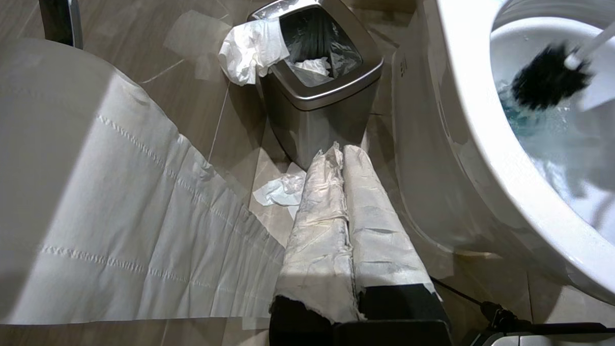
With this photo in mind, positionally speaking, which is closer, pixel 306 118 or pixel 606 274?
pixel 606 274

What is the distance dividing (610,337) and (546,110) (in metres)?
0.334

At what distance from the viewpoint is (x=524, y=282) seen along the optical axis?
67.8cm

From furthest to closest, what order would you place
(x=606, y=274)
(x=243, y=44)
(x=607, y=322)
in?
1. (x=607, y=322)
2. (x=243, y=44)
3. (x=606, y=274)

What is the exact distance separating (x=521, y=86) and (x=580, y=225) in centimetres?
32.5

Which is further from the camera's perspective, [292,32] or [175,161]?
[292,32]

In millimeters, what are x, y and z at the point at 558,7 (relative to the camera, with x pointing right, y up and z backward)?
(355, 234, -472)

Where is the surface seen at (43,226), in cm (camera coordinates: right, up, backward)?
(-8.9, -1.8, -11.1)

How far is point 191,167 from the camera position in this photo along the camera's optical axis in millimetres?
200

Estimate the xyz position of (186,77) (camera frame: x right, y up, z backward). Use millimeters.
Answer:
(-143, 113, -393)

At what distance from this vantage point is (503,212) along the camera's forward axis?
1.108 ft

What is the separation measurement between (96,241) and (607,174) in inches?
25.06

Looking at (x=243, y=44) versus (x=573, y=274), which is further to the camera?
(x=243, y=44)

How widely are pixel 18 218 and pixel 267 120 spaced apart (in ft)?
2.421

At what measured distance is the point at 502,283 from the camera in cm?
67.4

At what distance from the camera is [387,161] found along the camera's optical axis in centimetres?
77.9

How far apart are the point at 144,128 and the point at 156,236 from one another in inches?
2.24

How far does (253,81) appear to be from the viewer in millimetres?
544

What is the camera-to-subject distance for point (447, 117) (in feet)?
1.337

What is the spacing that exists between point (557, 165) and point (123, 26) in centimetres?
60.3

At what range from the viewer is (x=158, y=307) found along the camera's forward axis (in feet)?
0.594

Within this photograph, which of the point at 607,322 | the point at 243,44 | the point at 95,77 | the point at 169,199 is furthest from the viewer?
the point at 607,322

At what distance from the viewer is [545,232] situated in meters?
0.299
